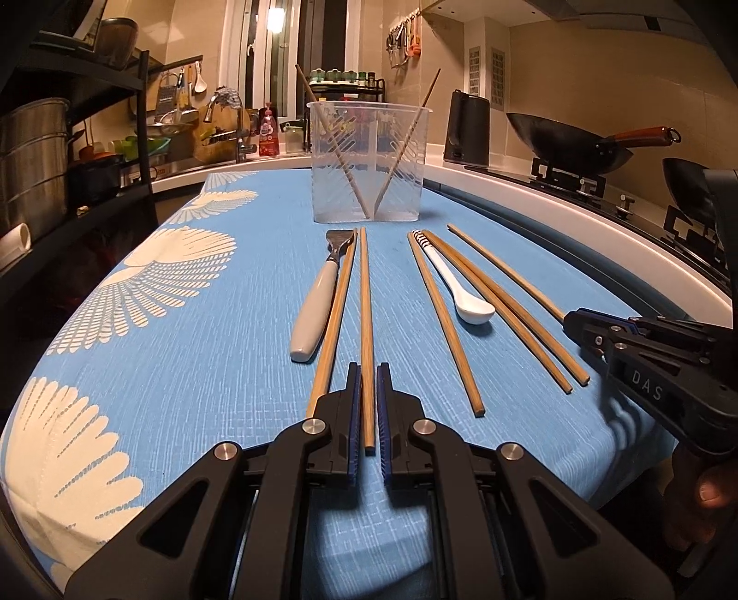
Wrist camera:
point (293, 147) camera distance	125.3 cm
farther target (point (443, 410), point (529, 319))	Point (529, 319)
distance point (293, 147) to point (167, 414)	145.2 cm
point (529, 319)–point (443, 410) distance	10.0 cm
